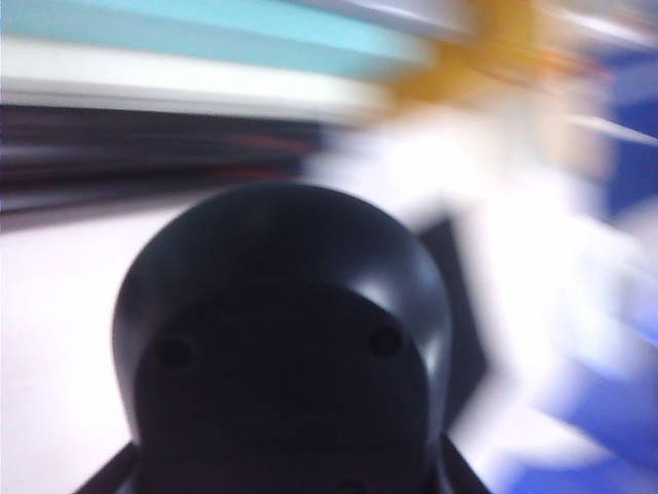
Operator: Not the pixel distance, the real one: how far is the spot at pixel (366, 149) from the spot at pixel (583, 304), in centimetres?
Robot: 46.1
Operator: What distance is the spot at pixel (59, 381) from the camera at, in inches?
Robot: 7.6
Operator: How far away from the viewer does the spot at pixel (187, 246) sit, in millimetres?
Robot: 71
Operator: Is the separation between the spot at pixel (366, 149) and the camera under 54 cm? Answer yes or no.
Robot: Yes.
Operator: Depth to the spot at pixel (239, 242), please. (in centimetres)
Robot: 6.9
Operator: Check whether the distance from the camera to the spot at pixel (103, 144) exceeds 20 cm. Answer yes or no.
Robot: No.
